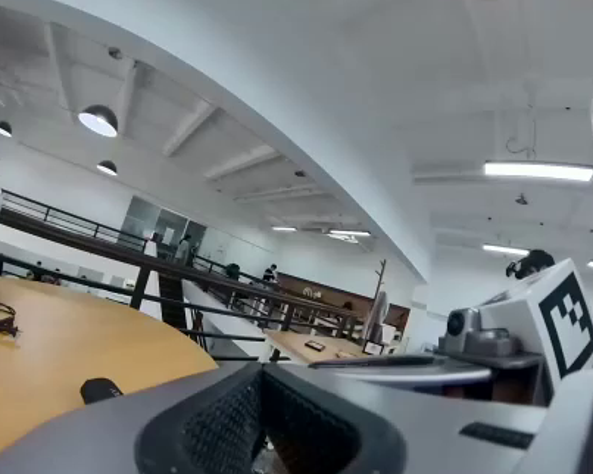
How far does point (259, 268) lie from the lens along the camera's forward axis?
21.374 ft

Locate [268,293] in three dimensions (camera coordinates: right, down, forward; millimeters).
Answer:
(-214, 449, 1707)

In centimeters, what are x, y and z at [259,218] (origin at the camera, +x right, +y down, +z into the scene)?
(-113.6, -58.7, 688.1)

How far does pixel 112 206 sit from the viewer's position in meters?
4.788

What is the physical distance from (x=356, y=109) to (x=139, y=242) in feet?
20.006

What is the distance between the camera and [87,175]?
422.2 cm

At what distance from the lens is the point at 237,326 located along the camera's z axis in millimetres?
3861

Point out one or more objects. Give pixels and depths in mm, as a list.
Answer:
- case [100, 390]: 238 mm

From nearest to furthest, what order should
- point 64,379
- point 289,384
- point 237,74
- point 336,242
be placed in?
point 289,384 → point 64,379 → point 237,74 → point 336,242

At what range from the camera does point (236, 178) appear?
5.956 m

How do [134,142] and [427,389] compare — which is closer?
[427,389]

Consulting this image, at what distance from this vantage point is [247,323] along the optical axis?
390.9 centimetres

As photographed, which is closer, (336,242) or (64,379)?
(64,379)

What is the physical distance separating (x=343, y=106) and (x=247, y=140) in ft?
8.789

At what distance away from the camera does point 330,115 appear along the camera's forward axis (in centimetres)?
218.3

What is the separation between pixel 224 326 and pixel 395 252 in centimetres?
342.8

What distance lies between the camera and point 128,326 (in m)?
0.642

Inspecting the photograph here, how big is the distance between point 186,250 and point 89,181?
3.371 meters
